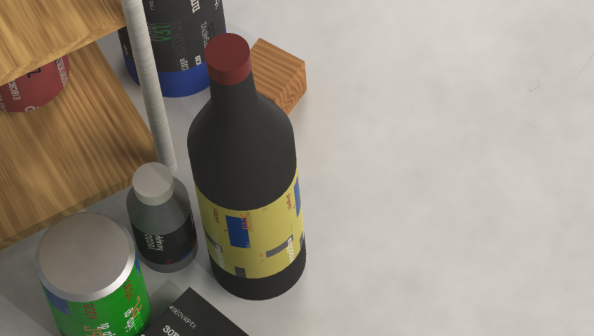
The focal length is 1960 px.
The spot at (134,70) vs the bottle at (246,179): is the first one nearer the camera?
No.
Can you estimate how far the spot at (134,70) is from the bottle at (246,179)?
About 0.28 m.
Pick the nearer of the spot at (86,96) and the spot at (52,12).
The spot at (52,12).
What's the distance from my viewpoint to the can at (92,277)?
About 1.43 m.
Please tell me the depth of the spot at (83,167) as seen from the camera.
About 1.58 m.
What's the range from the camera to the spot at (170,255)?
About 1.52 m.
